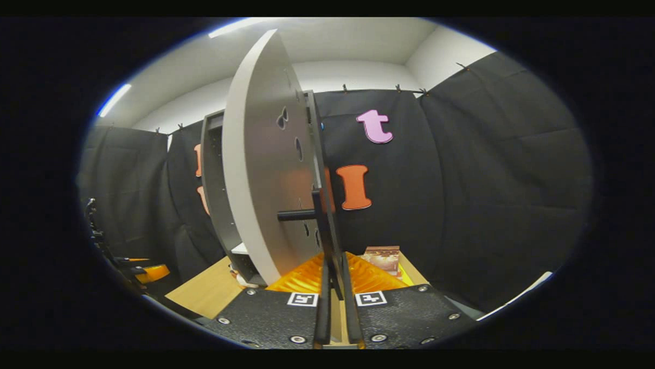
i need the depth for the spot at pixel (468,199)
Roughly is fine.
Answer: 74 centimeters
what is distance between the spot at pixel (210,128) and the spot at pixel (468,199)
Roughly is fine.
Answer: 144 centimeters
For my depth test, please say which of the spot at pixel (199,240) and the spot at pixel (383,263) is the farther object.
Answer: The spot at pixel (199,240)
